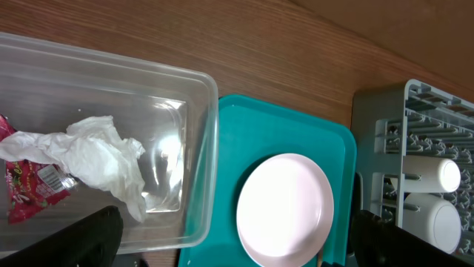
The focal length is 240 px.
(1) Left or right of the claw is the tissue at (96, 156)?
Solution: left
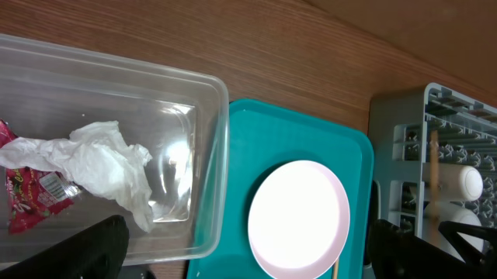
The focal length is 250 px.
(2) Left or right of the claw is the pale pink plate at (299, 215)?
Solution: right
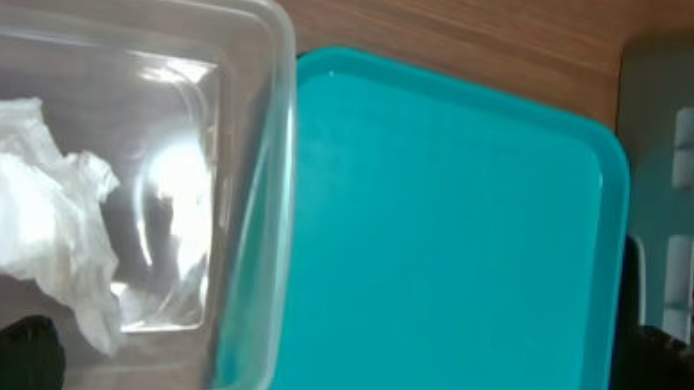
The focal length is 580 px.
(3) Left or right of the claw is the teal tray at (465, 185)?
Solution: right
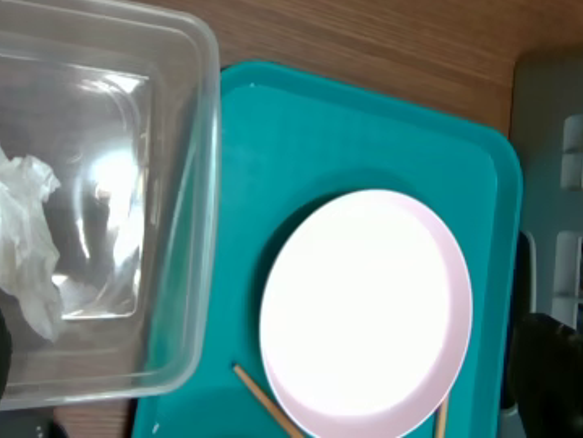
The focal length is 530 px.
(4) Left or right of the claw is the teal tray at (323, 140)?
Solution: right
